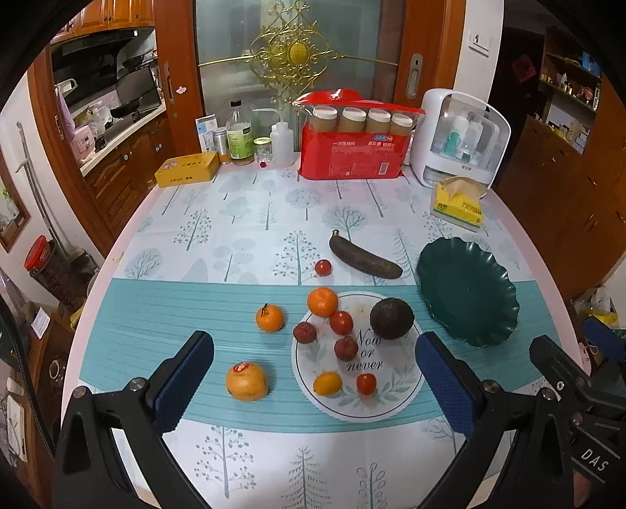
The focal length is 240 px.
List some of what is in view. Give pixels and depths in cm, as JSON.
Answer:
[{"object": "banana", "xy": [364, 260], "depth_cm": 38.6}, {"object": "white plate", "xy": [395, 396], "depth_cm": 27.6}]

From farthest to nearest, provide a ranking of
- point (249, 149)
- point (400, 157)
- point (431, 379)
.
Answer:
point (249, 149) → point (400, 157) → point (431, 379)

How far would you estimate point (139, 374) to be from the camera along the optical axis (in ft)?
0.878

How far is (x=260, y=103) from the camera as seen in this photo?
598mm

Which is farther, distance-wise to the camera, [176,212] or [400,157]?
[400,157]

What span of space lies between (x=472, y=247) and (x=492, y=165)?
1.011ft

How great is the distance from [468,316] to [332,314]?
240 mm

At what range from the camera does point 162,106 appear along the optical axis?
141.4cm

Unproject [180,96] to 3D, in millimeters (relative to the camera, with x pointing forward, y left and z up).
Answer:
(514, 398, 511)

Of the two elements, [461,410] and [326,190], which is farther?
[326,190]

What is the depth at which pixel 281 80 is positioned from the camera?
1.775 ft

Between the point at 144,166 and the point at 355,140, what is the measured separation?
1.601 metres

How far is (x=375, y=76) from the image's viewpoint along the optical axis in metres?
0.542

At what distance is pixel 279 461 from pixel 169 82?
3.005ft

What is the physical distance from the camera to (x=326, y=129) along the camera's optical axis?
46.1cm

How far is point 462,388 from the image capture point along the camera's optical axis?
6.5 centimetres

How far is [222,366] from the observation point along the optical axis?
0.295m

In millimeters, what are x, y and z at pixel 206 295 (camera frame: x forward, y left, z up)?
(365, 171, -49)
